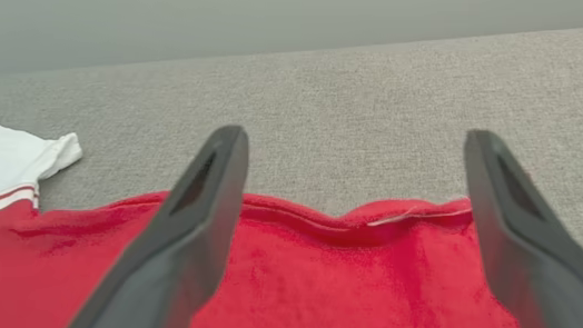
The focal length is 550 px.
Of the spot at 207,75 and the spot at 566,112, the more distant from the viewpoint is the spot at 207,75.
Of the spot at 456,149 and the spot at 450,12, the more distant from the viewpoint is the spot at 450,12.
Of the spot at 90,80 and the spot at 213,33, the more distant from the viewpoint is the spot at 213,33.
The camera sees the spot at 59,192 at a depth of 34.6 cm.
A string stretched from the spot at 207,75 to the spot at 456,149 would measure 22.0 cm.
